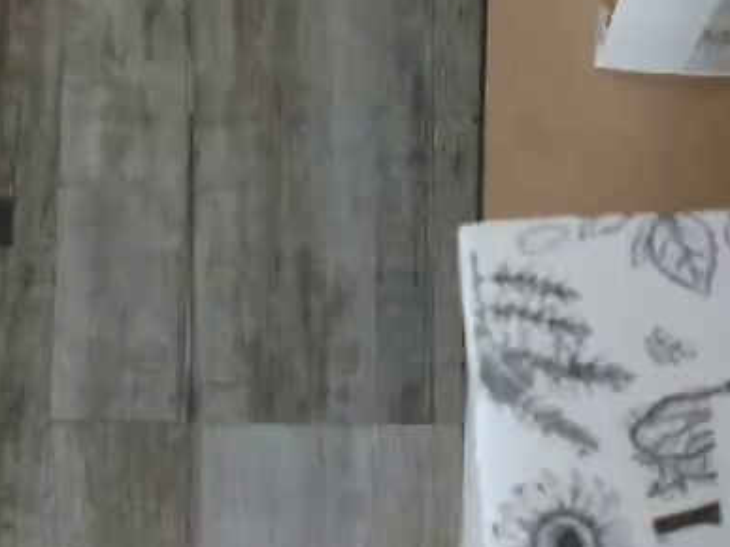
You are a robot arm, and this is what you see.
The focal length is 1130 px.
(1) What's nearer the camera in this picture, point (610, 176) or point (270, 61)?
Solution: point (610, 176)
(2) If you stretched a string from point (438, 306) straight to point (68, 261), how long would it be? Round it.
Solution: about 0.13 meters
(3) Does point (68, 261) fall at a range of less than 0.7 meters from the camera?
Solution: yes
